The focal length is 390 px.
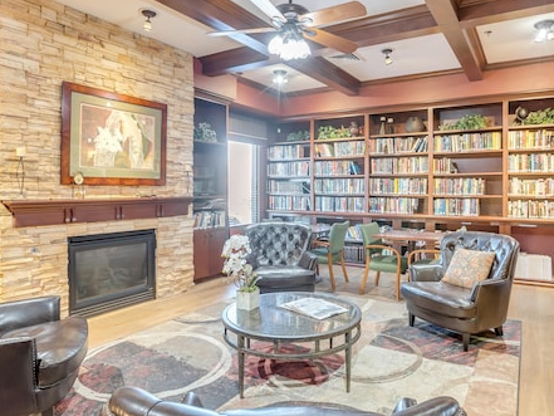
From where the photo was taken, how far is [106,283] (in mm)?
4397

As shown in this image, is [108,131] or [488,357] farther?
[108,131]

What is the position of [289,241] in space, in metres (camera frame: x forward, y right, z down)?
(4.47, 0.16, 0.38)

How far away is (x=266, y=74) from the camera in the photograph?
5800mm

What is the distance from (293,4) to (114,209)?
2.79 m

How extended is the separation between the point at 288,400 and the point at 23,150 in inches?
122

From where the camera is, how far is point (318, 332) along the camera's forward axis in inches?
94.5

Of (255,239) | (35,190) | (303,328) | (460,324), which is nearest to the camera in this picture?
(303,328)

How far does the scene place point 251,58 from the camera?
459 centimetres

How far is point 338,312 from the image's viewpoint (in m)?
2.70

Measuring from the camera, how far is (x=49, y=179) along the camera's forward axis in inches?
153

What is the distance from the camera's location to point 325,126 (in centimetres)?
686

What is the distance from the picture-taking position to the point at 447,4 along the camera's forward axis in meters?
2.92

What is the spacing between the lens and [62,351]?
2315 mm

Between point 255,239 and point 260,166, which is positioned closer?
point 255,239

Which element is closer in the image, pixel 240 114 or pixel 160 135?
pixel 160 135

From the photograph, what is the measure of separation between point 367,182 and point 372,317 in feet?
9.41

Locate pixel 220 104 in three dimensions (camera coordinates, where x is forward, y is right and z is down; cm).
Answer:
(580, -81, -153)

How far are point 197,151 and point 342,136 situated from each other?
2404 millimetres

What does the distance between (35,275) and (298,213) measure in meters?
4.04

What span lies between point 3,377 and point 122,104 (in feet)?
9.81

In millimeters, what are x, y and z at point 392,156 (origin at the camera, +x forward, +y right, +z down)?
(6077, 1873, -833)

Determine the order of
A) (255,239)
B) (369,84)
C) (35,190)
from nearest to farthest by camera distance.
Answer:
(35,190) → (255,239) → (369,84)
